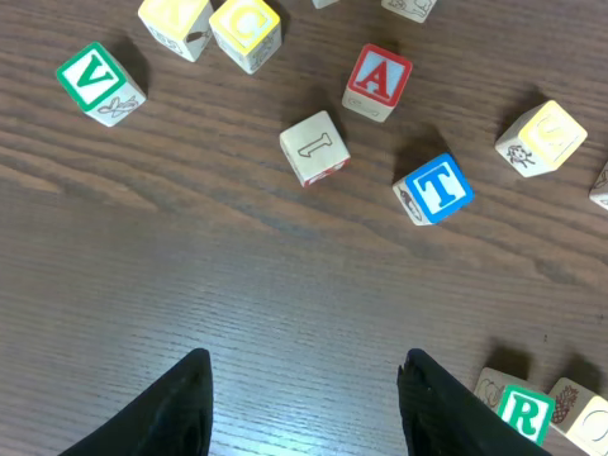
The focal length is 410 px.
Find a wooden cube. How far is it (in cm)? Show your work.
Pixel: (313, 145)
Opposite edges: (301, 123), (328, 173)
Apparent size = √((328 - 301)² + (173 - 123)²) = 57 px
True size ≈ 3.1 cm
Depth = focal length · true size / apparent size = 410 · 3.1 / 57 = 22.3 cm
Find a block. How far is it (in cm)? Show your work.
Pixel: (99, 84)
Opposite edges: (77, 104), (121, 68)
Apparent size = √((121 - 77)² + (104 - 68)²) = 57 px
True size ≈ 3.1 cm
Depth = focal length · true size / apparent size = 410 · 3.1 / 57 = 22.3 cm
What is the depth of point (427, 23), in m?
0.26
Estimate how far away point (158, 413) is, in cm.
6.5
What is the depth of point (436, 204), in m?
0.23
